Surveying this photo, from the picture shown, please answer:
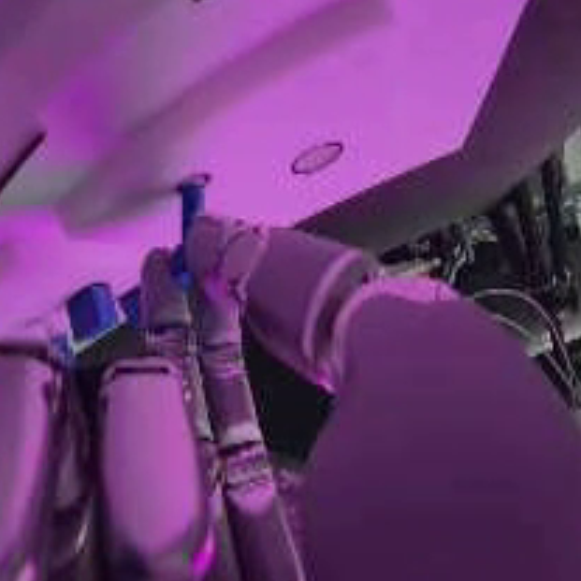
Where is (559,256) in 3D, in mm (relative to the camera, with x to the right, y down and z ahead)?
(427, -60, 516)

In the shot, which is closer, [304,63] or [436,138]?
[304,63]

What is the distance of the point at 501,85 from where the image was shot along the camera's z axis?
6.26 inches

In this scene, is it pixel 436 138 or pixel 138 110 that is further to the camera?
pixel 436 138

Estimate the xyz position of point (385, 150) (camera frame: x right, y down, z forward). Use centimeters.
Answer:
(4.8, -5.9, 18.9)

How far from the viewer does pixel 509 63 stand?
13.8 cm

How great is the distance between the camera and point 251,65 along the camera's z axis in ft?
0.303

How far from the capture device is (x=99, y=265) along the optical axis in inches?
6.14

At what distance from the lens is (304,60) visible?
96mm

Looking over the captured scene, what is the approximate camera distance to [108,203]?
11.7 cm

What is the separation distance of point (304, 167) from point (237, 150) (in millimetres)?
44

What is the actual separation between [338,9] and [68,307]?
6.09 inches

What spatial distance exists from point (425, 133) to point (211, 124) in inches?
4.95

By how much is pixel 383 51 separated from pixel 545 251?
55.4 centimetres

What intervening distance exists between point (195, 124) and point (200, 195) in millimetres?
27

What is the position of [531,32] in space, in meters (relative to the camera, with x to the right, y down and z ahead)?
(0.089, -0.084, 0.118)

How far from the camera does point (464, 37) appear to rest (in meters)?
0.113

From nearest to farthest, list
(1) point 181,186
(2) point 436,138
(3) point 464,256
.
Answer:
1. (1) point 181,186
2. (2) point 436,138
3. (3) point 464,256

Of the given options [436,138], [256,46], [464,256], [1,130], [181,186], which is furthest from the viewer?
[464,256]

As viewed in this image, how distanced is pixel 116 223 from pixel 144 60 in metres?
0.067

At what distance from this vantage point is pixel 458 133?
20.4 cm

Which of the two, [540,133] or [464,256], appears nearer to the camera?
[540,133]

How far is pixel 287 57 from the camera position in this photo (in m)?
0.093
